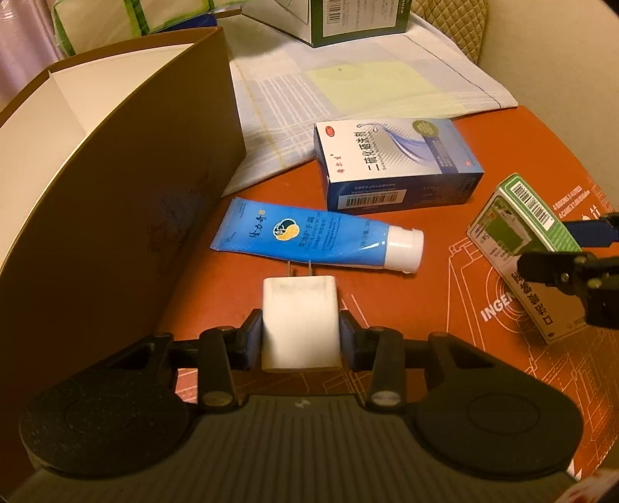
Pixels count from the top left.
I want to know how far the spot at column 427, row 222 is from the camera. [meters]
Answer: 0.201
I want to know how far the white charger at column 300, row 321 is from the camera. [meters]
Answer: 0.140
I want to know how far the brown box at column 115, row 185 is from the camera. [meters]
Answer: 0.108
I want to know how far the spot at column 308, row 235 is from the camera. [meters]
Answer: 0.188
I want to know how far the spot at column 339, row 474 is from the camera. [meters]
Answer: 0.039
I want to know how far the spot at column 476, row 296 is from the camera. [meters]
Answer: 0.171
